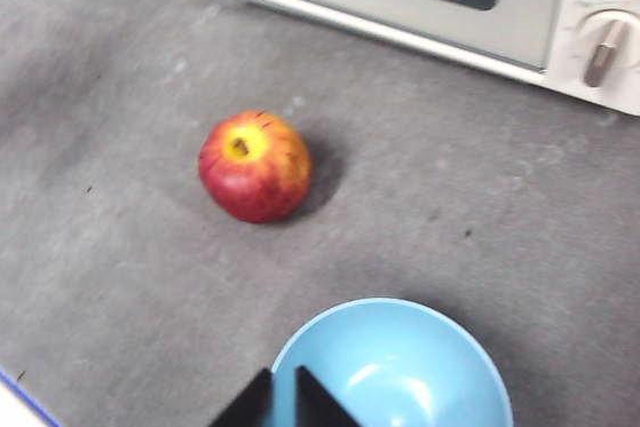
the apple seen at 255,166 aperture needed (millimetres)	76
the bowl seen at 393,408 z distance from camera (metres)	0.302
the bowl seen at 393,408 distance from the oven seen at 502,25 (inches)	9.4
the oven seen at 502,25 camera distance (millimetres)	313
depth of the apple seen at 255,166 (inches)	12.6
